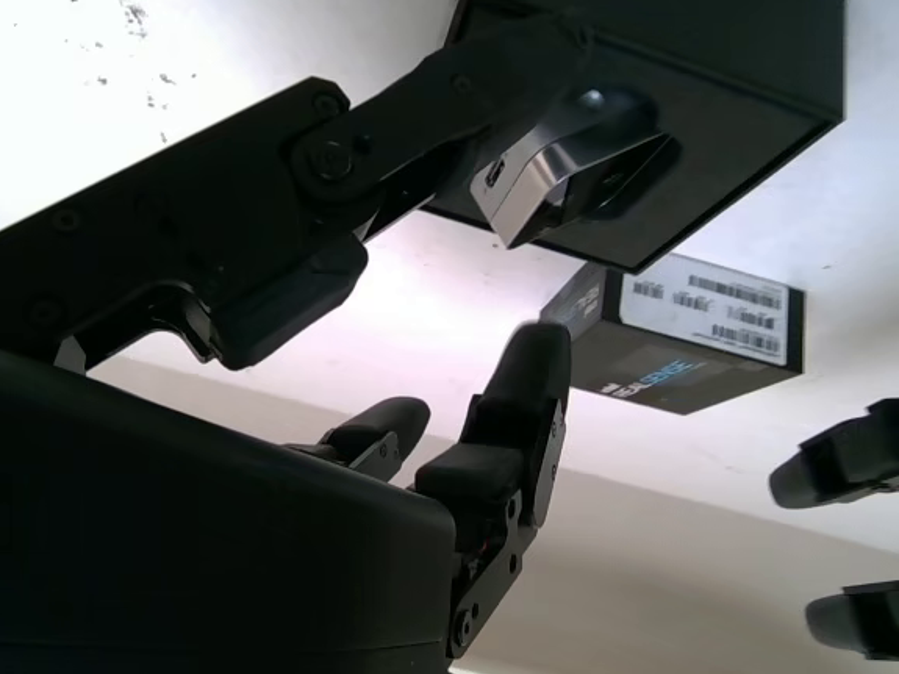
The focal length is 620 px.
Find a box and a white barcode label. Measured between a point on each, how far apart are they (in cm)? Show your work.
Box: at (685, 337), depth: about 25.2 cm
White barcode label: at (702, 302), depth: about 25.7 cm
Offset in the image plane: about 1.7 cm
Depth offset = 25.7 - 25.2 = 0.5 cm
Distance = sqrt(offset in the image plane^2 + depth offset^2) = sqrt(1.7^2 + 0.5^2) = 1.8 cm
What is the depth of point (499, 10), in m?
0.126
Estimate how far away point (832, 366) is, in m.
0.325
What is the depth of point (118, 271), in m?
0.073
